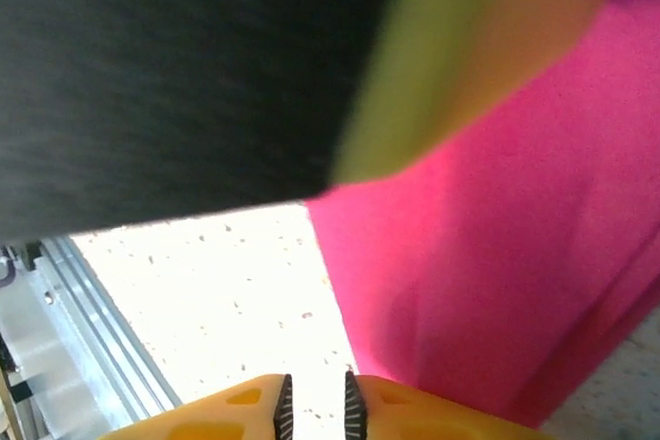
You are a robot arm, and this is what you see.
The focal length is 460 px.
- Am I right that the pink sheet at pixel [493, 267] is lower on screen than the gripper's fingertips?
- No.
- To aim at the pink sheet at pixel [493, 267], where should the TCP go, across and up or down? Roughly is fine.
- The alignment correction needed for the pink sheet in the gripper's frame is 28 millimetres right and 33 millimetres up.
